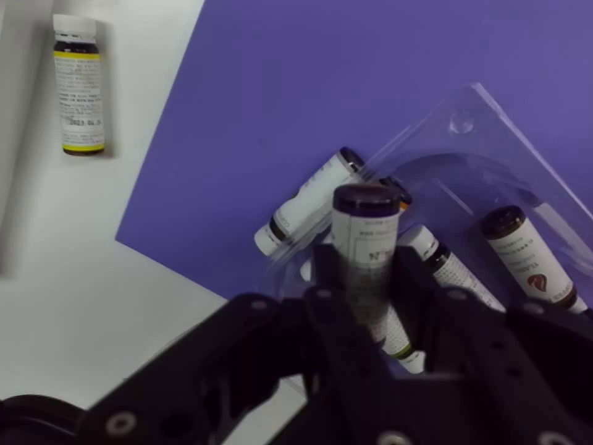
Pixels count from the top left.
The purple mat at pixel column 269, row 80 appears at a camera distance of 25.8 centimeters.
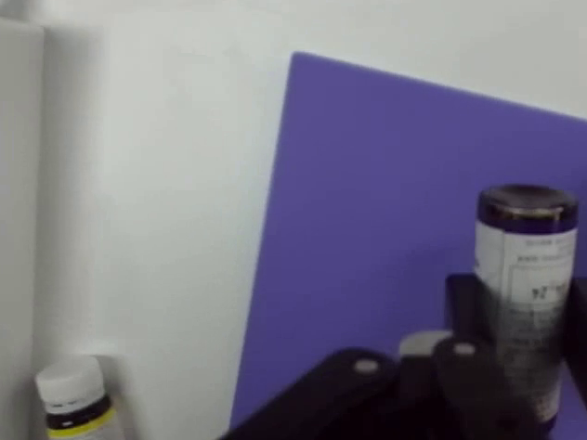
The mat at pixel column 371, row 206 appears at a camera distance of 23.6 centimeters.
